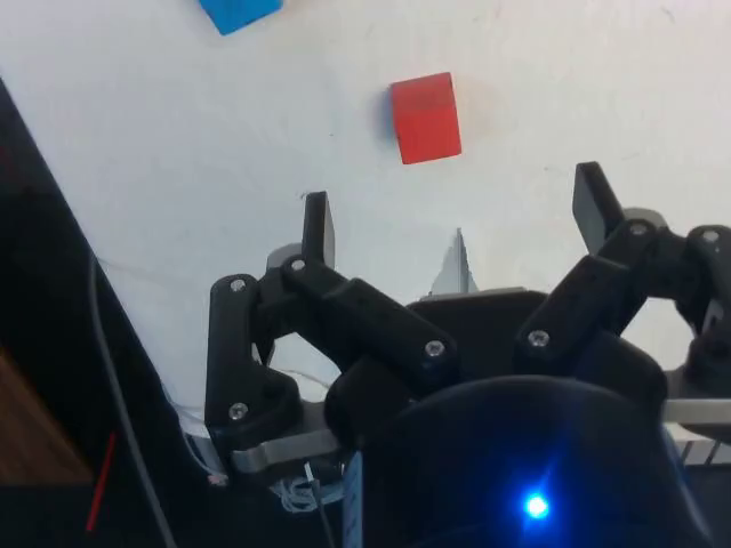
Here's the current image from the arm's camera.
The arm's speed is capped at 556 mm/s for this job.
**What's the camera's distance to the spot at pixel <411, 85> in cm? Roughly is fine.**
~56 cm

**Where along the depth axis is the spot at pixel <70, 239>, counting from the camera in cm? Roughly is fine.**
~167 cm

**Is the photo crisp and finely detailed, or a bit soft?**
It looks a bit soft, without much fine detail.

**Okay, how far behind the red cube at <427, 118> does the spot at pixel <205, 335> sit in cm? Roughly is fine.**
~28 cm

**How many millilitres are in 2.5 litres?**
2500 millilitres

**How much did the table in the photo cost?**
The photo can't show what the table cost, so I can't tell.

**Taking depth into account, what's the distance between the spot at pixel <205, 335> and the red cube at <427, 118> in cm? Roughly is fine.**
~41 cm

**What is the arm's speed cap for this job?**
The speed cap is 556 mm/s.

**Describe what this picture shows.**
A black two-fingered robot gripper with a glowing blue light reaches over a white surface holding a red block, with part of a blue block at the top edge.

